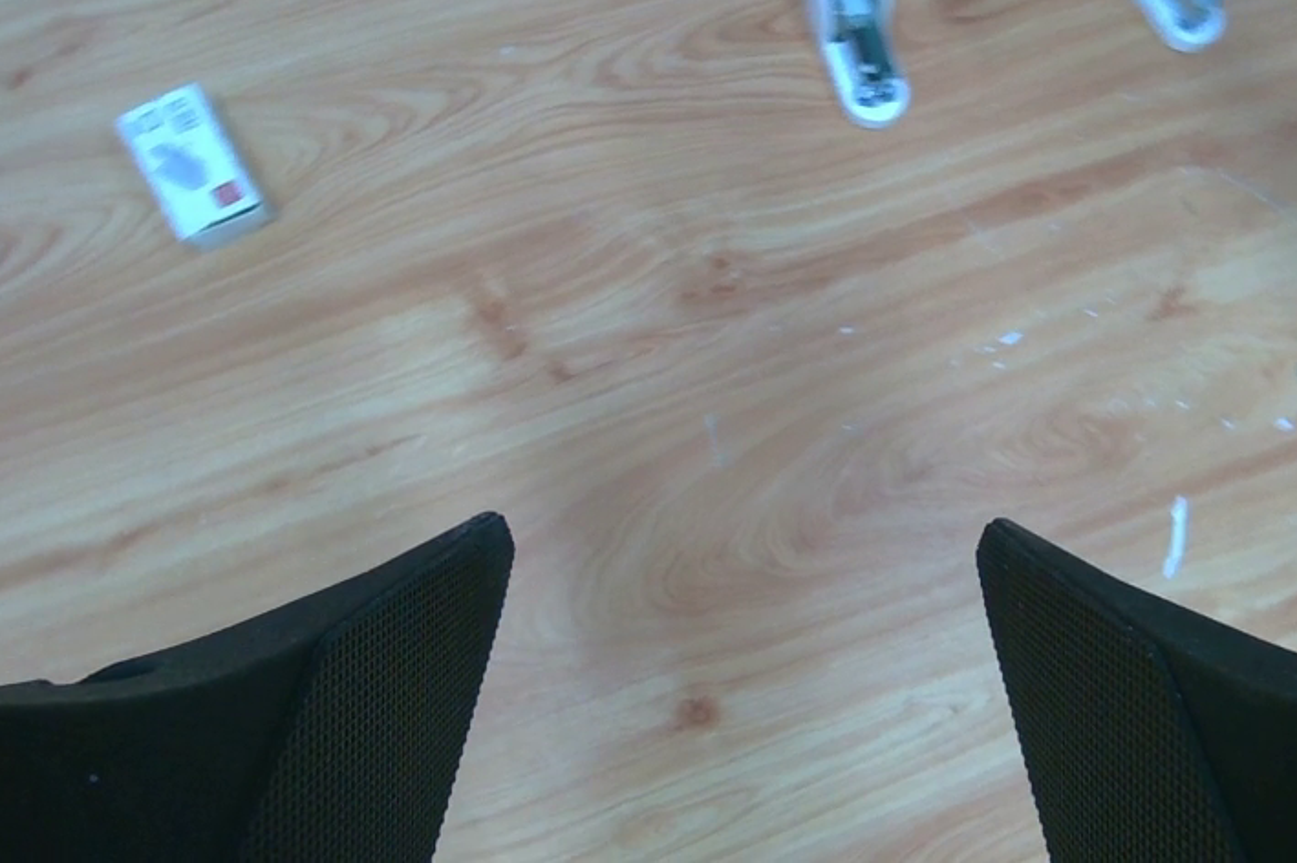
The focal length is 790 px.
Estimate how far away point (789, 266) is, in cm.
32.7
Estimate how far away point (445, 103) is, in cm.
32.3
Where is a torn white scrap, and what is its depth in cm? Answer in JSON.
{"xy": [1180, 505], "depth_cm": 32.8}
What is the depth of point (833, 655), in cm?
30.6
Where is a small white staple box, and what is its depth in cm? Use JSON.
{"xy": [180, 145], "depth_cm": 29.4}
